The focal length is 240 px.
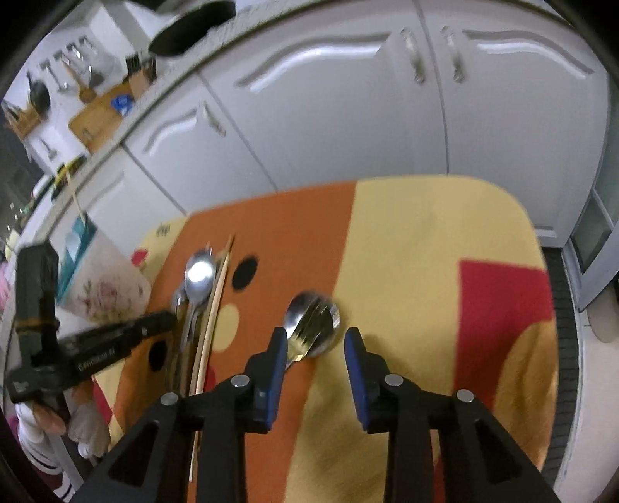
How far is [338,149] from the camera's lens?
46.7 centimetres

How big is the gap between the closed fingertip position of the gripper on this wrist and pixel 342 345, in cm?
2.3

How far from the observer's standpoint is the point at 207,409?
0.07 metres

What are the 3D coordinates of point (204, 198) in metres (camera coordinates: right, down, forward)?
(-0.371, -0.263, 0.737)

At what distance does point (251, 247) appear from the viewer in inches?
8.88

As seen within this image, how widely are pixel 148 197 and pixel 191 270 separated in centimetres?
71.6

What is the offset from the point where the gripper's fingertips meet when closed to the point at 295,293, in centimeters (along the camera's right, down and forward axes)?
(-1.3, -2.2, 4.6)

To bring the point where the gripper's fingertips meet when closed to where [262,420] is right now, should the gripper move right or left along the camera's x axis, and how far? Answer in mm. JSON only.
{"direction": "left", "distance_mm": 17}

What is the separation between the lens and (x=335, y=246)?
0.18m

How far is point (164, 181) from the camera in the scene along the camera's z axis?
686mm

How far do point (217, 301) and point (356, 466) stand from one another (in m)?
0.17

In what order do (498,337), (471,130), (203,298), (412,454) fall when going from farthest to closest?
(471,130), (203,298), (498,337), (412,454)

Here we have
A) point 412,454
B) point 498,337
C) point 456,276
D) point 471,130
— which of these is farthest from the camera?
point 471,130

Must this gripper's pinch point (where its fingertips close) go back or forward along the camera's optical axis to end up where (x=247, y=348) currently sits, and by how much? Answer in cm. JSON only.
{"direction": "forward", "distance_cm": 3.8}

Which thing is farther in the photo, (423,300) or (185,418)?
(423,300)

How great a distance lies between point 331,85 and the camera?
335 mm

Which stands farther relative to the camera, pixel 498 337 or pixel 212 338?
pixel 212 338

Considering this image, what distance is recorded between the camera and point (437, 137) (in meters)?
0.36

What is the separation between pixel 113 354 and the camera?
109mm

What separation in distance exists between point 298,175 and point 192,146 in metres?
0.32

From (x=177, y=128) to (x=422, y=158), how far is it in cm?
61.3

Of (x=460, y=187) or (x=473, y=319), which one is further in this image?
(x=460, y=187)

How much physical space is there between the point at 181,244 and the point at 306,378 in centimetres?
26.0

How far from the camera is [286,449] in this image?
0.380ft

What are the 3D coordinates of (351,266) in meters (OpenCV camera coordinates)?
(0.029, -0.006, 0.169)

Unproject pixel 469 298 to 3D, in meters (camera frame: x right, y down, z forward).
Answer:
(0.096, 0.015, 0.122)
